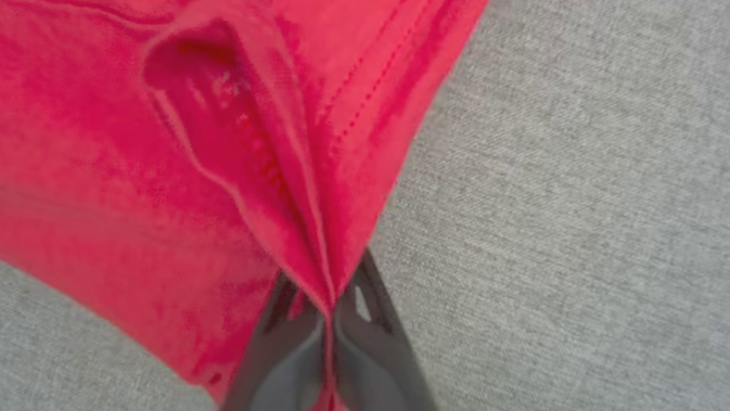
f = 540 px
Q: From where this photo was taken, how far away is point (586,56)?
A: around 0.15 metres
Q: Distance between point (603,118) and point (575,137) please
A: around 0.01 metres
Q: depth of point (394,59)
A: around 0.14 metres
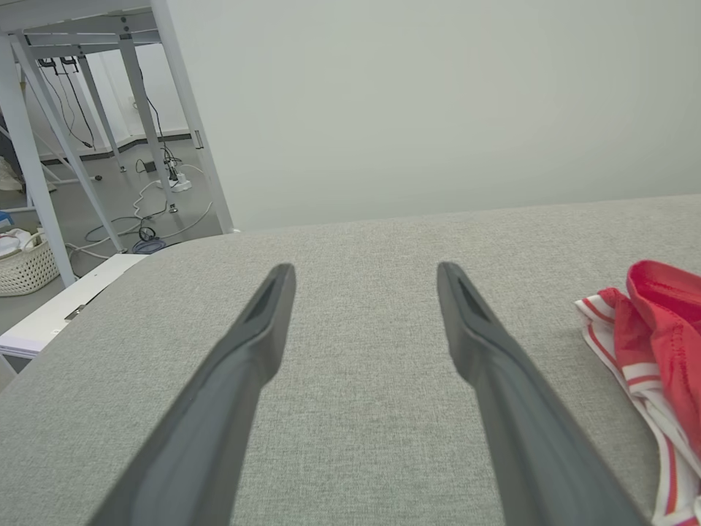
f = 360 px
Q: From where this photo was taken, how far away is point (594,221)?
A: around 0.40 metres
Q: Distance between point (31,180) and point (180,47) please
A: around 0.65 metres
Q: depth of point (180,47)
A: around 0.59 metres
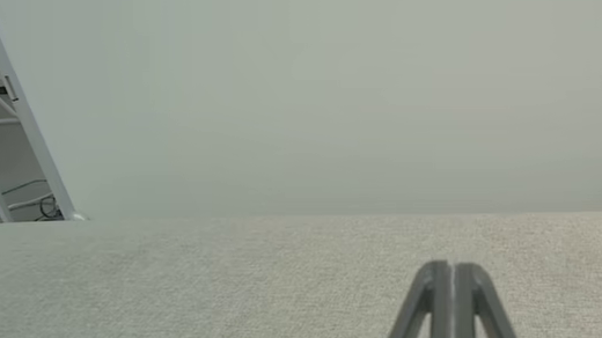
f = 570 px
Q: From where this photo was taken, how far away is point (382,86)?
A: around 0.69 metres
Q: Distance between point (104,104) and point (180,144) please
A: around 0.11 metres
Q: depth of point (45,300)
A: around 0.45 metres
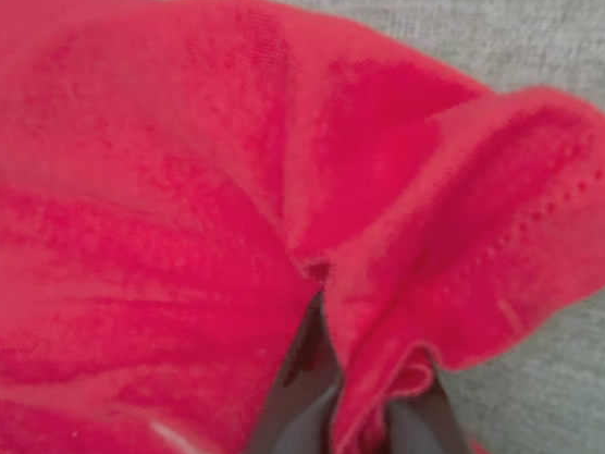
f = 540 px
Q: From where this photo was taken, how far away is point (588,424)?
A: around 0.08 metres
Q: Distance between point (588,424) and point (307,366) please
A: around 0.04 metres
Q: depth of point (345,5)
A: around 0.09 metres
